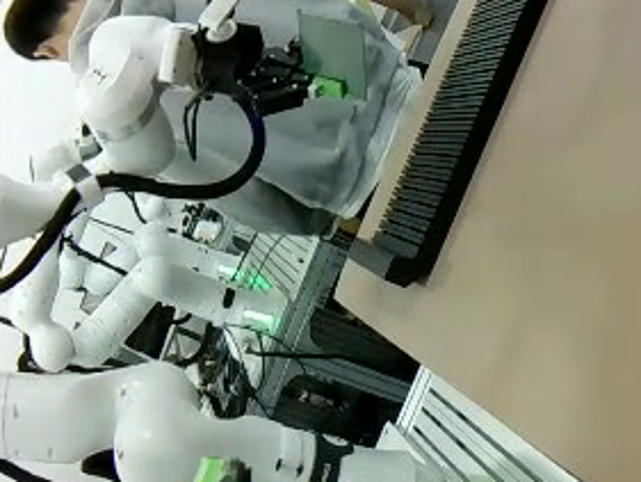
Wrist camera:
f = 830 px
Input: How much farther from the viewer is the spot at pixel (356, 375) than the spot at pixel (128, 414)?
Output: 120.4 cm.
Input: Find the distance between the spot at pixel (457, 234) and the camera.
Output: 89.7 cm.
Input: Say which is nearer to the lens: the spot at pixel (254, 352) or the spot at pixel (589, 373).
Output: The spot at pixel (589, 373).
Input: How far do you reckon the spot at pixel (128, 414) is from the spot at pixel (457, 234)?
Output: 44.9 cm.
